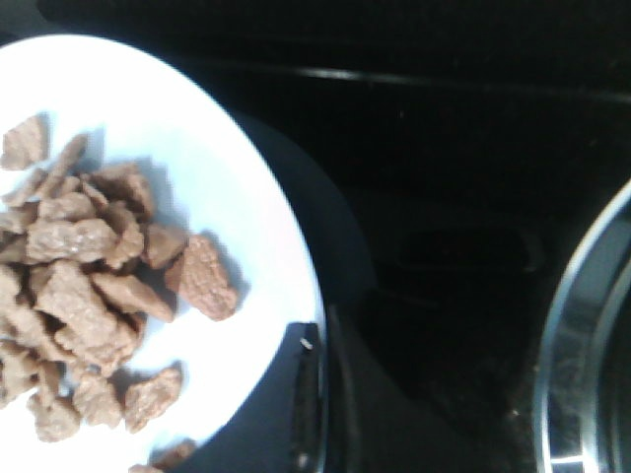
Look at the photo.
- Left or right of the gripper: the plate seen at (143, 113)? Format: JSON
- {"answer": "left"}
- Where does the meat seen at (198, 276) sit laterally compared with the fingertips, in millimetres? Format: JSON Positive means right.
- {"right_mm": -36}
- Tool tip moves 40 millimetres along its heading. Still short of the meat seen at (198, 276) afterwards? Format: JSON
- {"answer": false}
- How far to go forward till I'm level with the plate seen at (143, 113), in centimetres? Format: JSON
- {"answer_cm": 4.5}
